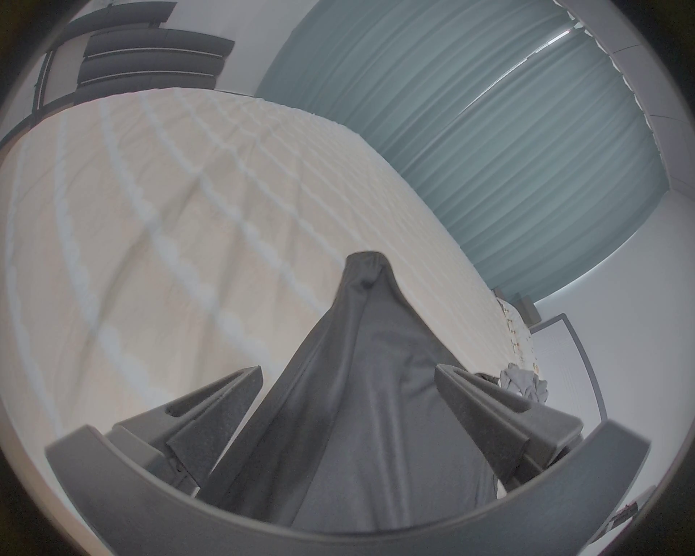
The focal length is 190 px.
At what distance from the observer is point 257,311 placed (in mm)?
146

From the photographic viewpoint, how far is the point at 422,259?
45.2cm

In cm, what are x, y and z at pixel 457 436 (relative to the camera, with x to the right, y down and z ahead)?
(16.7, 24.0, 20.1)

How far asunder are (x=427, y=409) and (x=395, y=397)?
0.067m

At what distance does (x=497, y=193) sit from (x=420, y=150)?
2.104ft

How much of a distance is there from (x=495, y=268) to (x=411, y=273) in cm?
145.8

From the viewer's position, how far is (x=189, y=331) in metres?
0.104

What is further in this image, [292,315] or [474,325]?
[474,325]

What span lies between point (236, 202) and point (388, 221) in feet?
1.106

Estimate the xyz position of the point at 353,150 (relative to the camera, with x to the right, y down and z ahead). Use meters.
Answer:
(0.028, -0.489, 0.642)

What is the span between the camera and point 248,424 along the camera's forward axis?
97 mm

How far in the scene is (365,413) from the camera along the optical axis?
149 millimetres

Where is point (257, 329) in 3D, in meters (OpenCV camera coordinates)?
(-0.071, 0.041, 0.138)

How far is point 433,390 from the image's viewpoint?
21.8 cm

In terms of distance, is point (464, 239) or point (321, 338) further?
point (464, 239)

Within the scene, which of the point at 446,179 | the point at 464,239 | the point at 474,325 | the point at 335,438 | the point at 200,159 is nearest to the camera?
the point at 335,438

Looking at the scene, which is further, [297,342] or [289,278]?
[289,278]

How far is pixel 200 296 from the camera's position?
0.120 meters

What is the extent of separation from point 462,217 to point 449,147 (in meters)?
0.520

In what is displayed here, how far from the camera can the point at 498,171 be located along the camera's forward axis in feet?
3.193

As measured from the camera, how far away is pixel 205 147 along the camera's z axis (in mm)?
185

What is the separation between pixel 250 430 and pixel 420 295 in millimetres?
325

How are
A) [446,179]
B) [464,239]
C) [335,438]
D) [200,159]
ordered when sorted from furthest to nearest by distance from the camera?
[464,239], [446,179], [200,159], [335,438]
